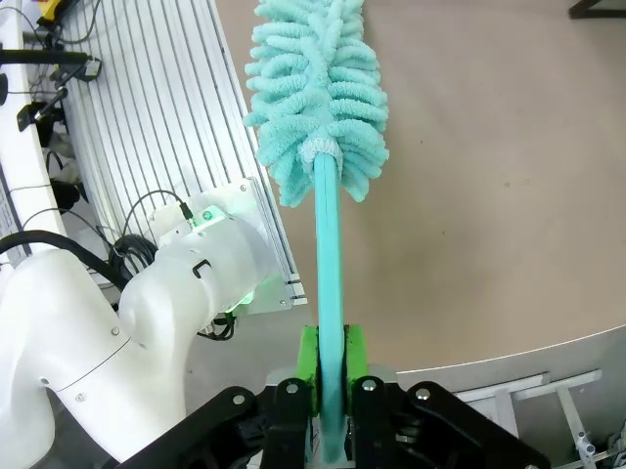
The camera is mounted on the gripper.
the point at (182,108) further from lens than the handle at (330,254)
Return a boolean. True
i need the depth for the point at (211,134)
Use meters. 0.557 meters
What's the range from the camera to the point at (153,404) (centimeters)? 31.1 centimeters
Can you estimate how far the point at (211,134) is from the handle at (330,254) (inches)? 19.4 inches
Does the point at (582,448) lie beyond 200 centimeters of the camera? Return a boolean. False
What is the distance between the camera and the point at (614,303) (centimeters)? 33.8 centimeters
